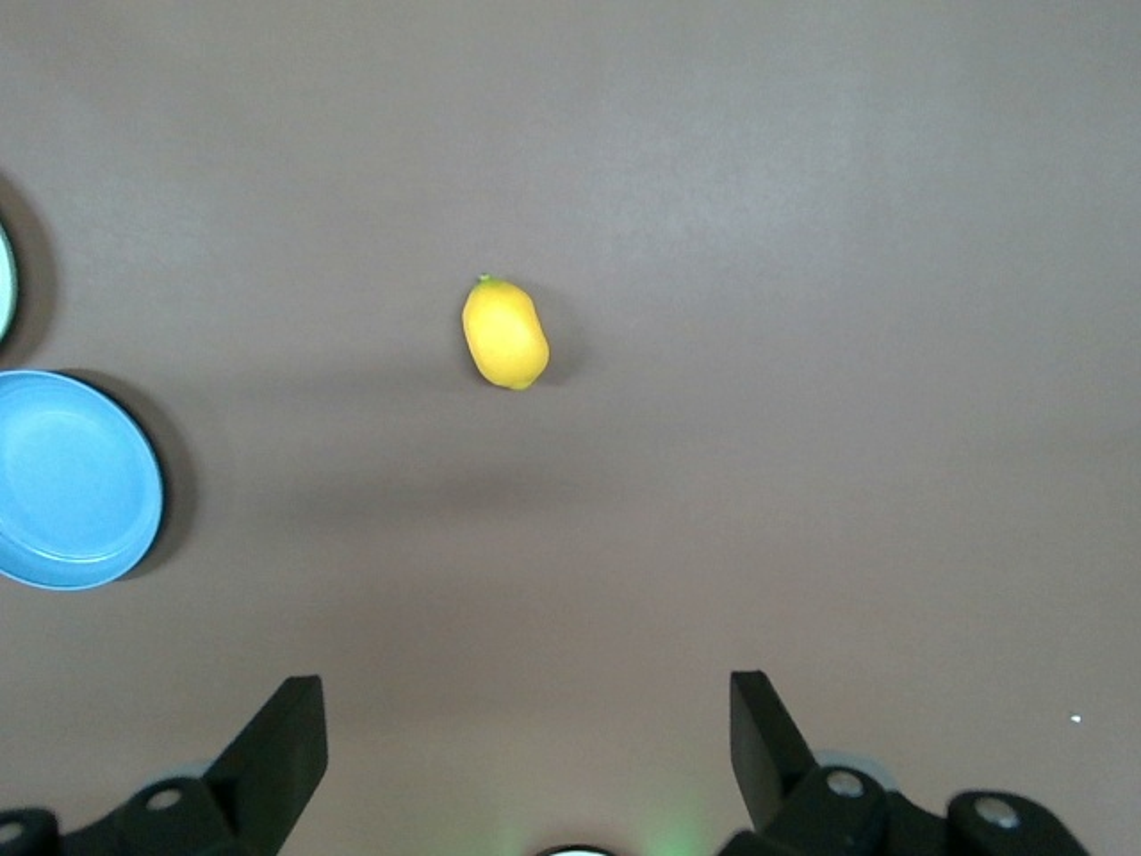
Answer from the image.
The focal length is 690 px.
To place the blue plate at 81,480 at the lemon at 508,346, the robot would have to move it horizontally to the right in the image.
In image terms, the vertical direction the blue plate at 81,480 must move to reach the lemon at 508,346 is up.
